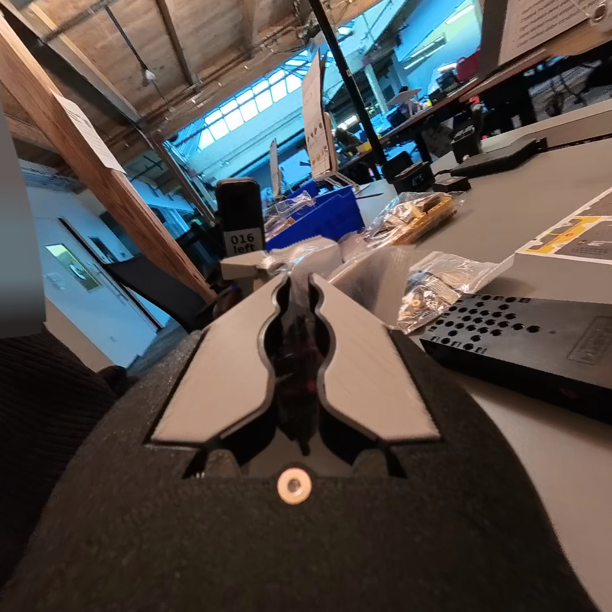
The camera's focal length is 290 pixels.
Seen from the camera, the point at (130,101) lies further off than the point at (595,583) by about 448.0 cm.
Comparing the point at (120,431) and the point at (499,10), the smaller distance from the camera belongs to the point at (120,431).
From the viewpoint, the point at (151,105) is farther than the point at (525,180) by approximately 454.7 cm.
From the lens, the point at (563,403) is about 14.5 cm away.
